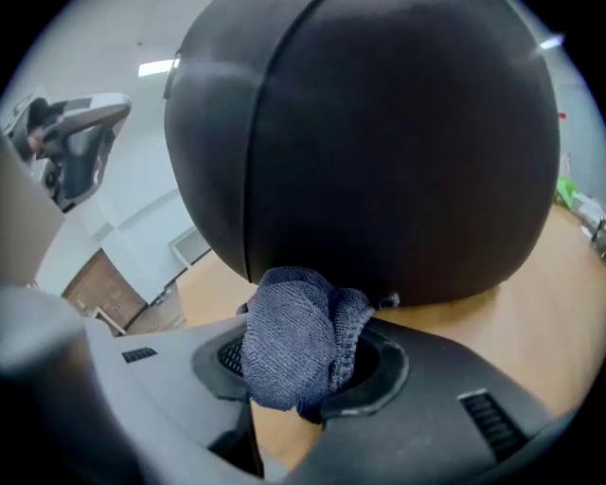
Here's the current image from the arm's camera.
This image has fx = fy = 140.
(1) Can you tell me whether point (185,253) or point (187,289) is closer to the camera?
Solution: point (187,289)
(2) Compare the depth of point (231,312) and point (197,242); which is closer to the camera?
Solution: point (231,312)
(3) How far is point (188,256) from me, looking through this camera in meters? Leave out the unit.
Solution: 2.53
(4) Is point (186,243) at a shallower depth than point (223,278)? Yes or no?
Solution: No.
